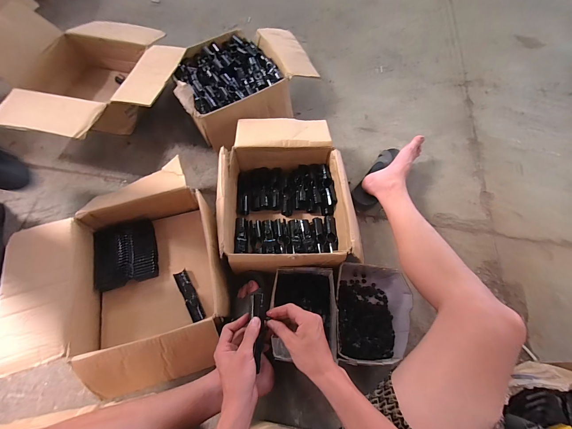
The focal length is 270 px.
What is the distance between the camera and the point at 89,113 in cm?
77.7

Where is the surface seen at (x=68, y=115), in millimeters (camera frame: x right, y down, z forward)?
(-627, -284, 767)

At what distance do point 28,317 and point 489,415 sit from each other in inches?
31.88

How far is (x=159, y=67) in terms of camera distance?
825mm

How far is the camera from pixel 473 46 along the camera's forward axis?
1064mm

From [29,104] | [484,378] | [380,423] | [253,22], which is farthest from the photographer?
[253,22]

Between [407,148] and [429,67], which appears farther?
[429,67]

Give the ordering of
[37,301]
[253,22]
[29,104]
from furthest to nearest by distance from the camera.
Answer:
1. [253,22]
2. [29,104]
3. [37,301]

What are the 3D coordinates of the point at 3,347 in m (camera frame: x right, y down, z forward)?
(-0.523, 0.247, 0.494)

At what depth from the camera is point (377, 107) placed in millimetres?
956

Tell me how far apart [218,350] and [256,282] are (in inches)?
8.40

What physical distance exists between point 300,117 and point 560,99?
0.941 metres

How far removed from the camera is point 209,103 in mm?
805

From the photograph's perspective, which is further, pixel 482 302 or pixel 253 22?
pixel 253 22

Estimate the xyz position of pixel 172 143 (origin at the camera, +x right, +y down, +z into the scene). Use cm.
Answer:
(-38.1, -23.8, 89.3)

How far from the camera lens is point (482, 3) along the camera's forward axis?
1.197 metres

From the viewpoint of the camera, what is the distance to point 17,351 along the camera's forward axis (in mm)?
489

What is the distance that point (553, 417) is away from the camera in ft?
1.743

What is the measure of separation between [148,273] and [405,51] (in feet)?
4.011

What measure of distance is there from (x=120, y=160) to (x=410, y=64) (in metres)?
1.121

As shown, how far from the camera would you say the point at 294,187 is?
777 mm

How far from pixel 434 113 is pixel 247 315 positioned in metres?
0.924
